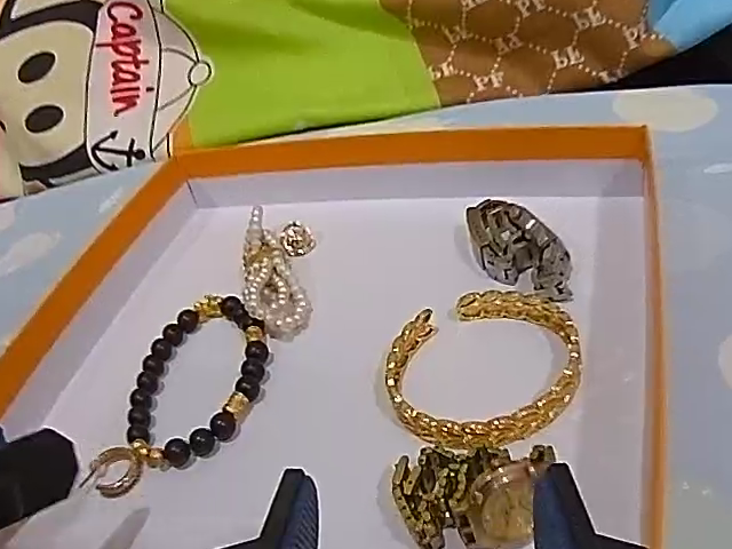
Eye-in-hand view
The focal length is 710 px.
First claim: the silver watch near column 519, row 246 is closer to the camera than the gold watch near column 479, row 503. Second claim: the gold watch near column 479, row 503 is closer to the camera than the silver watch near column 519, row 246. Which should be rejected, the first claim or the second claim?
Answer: the first claim
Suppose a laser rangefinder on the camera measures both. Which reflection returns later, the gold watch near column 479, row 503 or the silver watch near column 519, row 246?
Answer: the silver watch
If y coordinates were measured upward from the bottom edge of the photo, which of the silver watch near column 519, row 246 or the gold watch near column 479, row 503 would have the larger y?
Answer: the silver watch
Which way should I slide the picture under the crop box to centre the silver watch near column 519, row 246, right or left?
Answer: left
